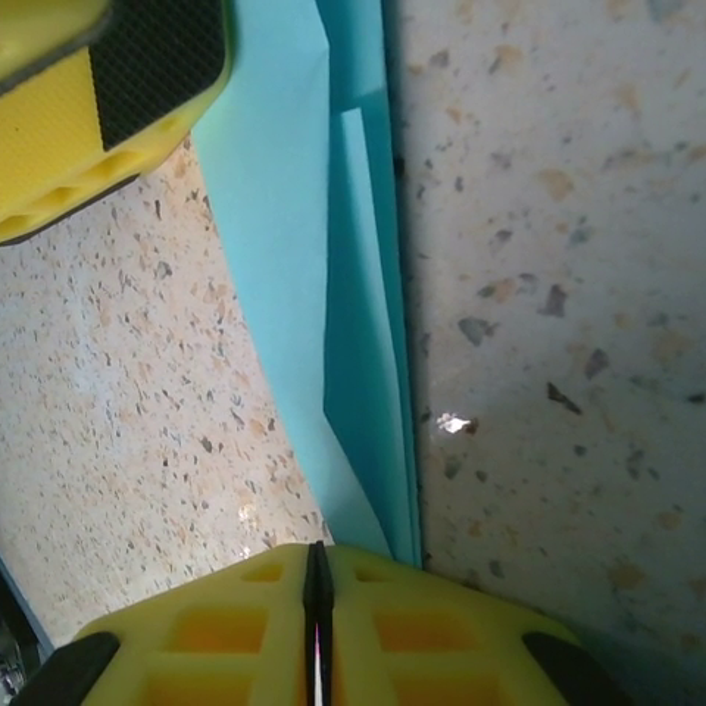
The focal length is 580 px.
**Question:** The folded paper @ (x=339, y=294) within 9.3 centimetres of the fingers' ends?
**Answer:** Yes.

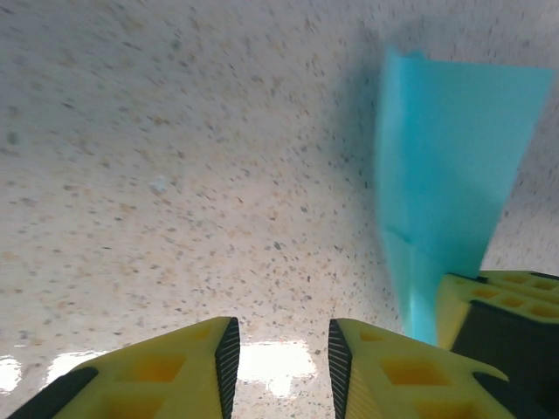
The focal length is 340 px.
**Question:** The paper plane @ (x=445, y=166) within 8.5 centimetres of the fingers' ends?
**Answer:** No.

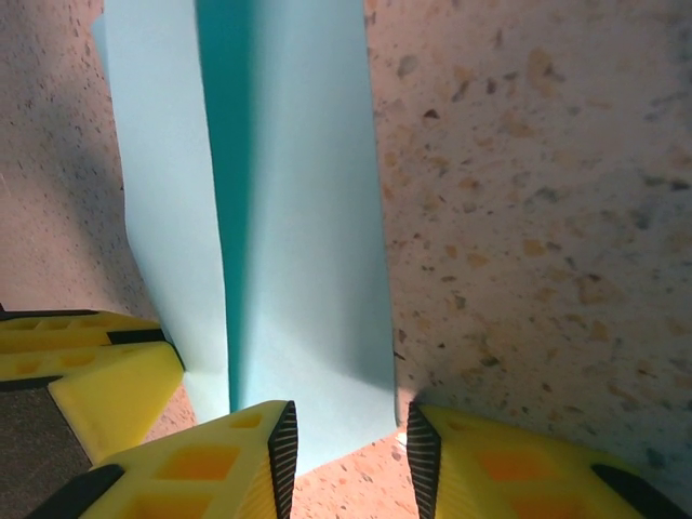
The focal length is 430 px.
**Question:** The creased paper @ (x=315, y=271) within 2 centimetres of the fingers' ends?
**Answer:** No.

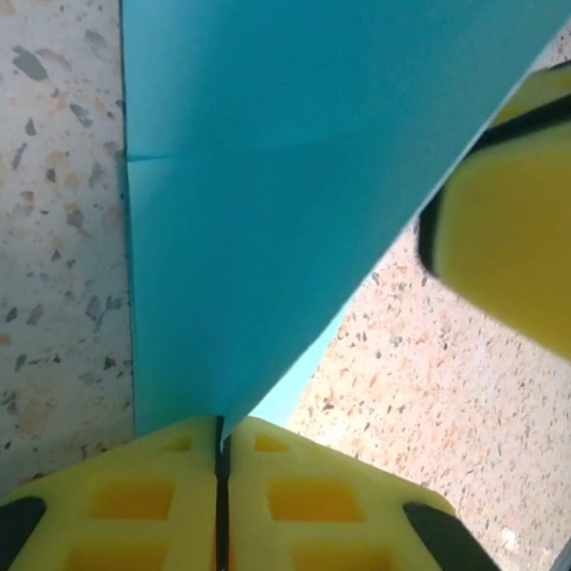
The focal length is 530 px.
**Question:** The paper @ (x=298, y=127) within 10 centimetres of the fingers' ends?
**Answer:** Yes.

